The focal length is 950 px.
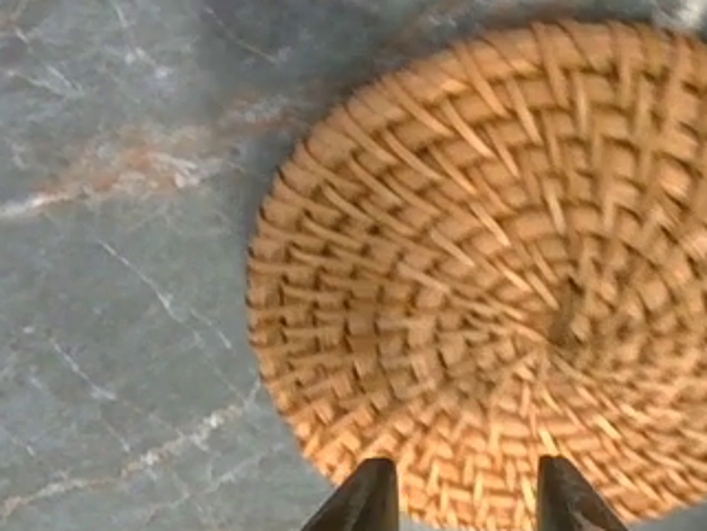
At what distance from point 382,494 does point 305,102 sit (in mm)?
54

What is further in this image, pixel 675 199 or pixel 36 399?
pixel 36 399

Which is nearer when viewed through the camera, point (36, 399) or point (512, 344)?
point (512, 344)

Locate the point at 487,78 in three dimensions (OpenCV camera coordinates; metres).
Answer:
(0.018, -0.024, 0.124)

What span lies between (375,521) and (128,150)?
63mm

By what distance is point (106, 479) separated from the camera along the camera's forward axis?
0.596 ft

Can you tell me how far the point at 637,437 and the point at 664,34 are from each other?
70 millimetres

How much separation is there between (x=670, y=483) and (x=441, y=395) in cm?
4.7

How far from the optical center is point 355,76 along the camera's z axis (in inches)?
5.14

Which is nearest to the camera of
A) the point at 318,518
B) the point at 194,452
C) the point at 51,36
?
the point at 318,518

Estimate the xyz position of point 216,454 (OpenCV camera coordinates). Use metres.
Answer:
(-0.024, 0.035, 0.175)

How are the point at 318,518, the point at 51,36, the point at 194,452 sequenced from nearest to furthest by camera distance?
1. the point at 318,518
2. the point at 51,36
3. the point at 194,452

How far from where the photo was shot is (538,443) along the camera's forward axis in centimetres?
16.0

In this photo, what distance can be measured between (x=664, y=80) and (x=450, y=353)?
0.054 metres

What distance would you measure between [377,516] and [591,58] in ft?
0.209

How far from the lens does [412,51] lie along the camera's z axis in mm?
128

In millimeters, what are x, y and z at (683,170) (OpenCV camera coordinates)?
(46, -13, 129)

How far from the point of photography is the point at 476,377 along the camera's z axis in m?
0.153

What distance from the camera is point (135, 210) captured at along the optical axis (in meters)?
0.146

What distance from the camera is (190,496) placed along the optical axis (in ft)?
0.601

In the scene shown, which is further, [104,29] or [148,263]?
[148,263]

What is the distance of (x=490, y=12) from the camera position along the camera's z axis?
124 millimetres

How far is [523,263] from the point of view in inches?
5.47
